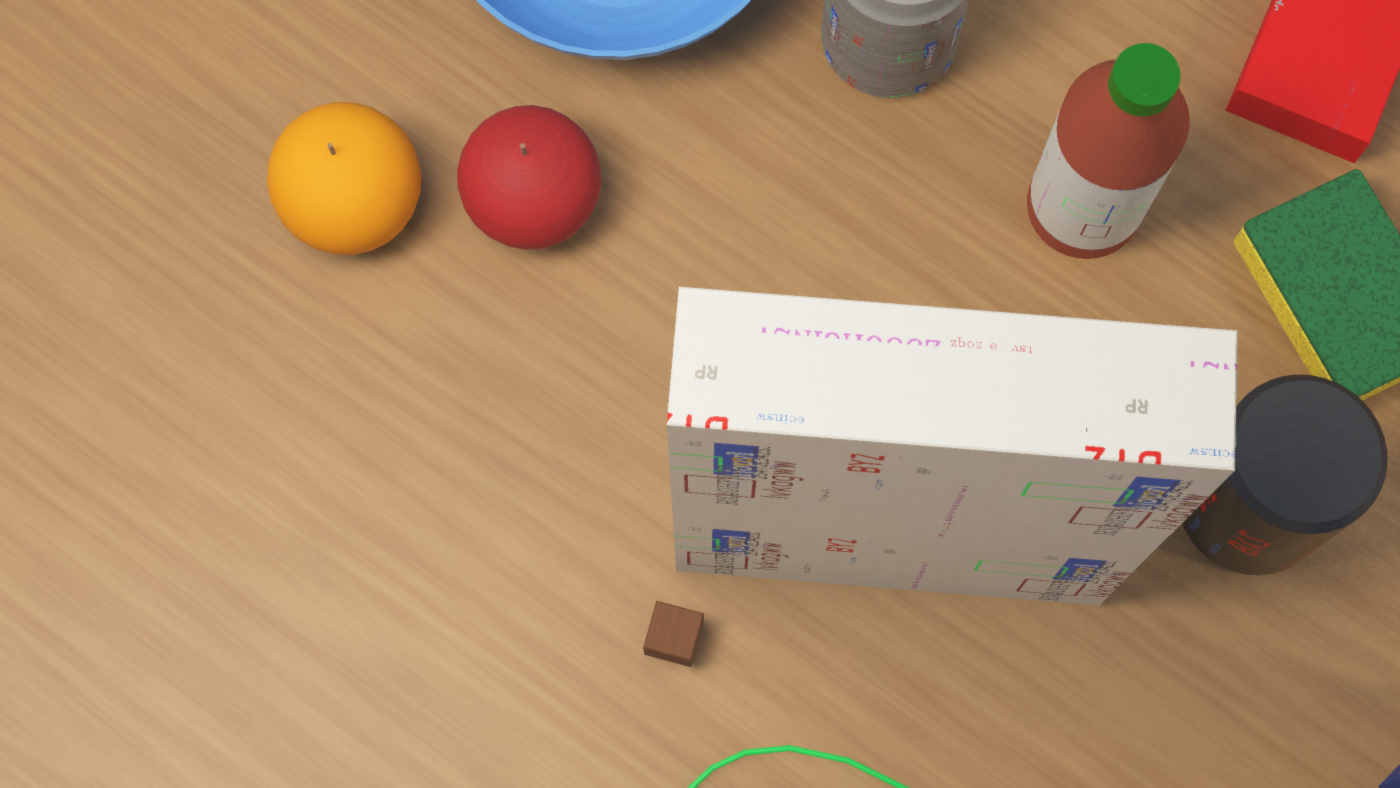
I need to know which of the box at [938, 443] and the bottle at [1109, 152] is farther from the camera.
bottle
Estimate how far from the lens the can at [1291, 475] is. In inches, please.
39.4
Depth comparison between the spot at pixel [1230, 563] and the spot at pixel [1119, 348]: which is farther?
spot at pixel [1230, 563]
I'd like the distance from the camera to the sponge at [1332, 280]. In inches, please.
43.7
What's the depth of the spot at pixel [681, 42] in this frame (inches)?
43.6
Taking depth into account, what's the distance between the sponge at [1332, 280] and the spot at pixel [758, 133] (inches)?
11.8
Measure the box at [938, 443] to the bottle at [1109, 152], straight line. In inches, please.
10.3
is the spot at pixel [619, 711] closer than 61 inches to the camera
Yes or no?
Yes.
